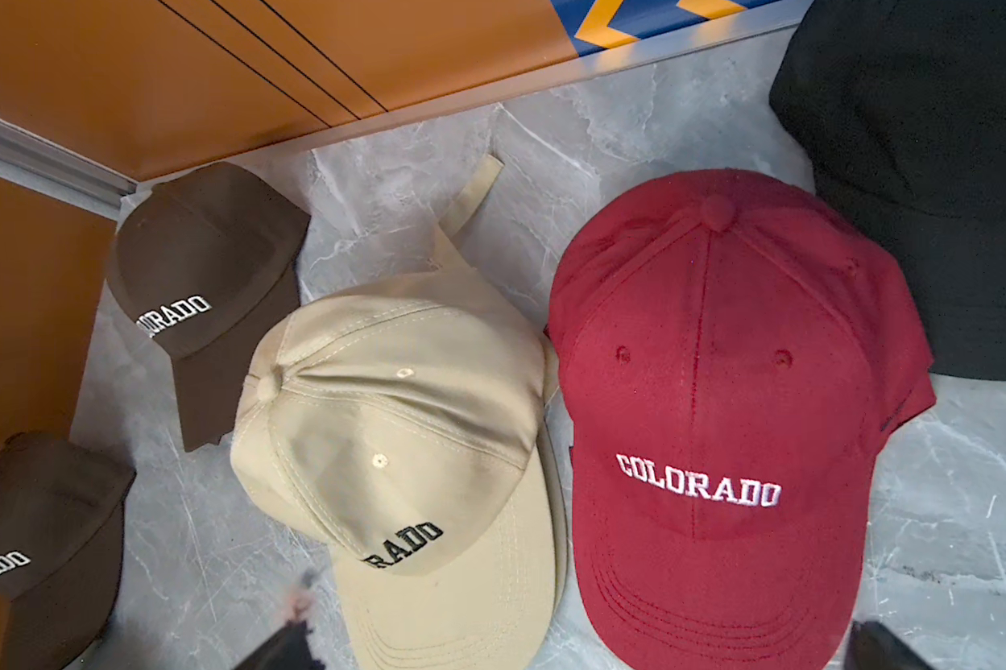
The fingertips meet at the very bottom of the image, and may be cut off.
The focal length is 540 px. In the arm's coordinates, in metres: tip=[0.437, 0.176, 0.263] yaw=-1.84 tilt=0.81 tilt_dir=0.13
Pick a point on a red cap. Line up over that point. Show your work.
Red cap: at (743, 348)
Spot straight below the gripper: (729, 558)
Offset right in the picture ≈ 0.019 m
Offset up in the picture ≈ 0.084 m
Picture right, in the arm's axes = (cos(yaw), sin(yaw)) = (cos(-1.84), sin(-1.84)) = (-0.266, -0.964)
Picture up, in the arm's axes = (-sin(yaw), cos(yaw)) = (0.964, -0.266)
Move = offset right * picture right + offset up * picture up = 0.019 * (-0.266, -0.964) + 0.084 * (0.964, -0.266) = (0.076, -0.041) m
Target = tip + move = (0.437, 0.176) + (0.076, -0.041) = (0.513, 0.135) m
Distance to move = sqrt(0.076^2 + (-0.041)^2) = 0.086 m
Lined up already (within 0.02 m)? 0.086 >= 0.02, so no
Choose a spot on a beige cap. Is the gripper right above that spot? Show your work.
Beige cap: at (388, 415)
Spot straight below the gripper: (729, 558)
Offset right in the picture ≈ -0.172 m
Offset up in the picture ≈ 0.068 m
Picture right, in the arm's axes = (cos(yaw), sin(yaw)) = (cos(-1.84), sin(-1.84)) = (-0.266, -0.964)
Picture up, in the arm's axes = (-sin(yaw), cos(yaw)) = (0.964, -0.266)
Move = offset right * picture right + offset up * picture up = -0.172 * (-0.266, -0.964) + 0.068 * (0.964, -0.266) = (0.111, 0.148) m
Target = tip + move = (0.437, 0.176) + (0.111, 0.148) = (0.548, 0.324) m
Distance to move = sqrt(0.111^2 + 0.148^2) = 0.185 m
Lined up (within 0.02 m)? 0.185 >= 0.02, so no
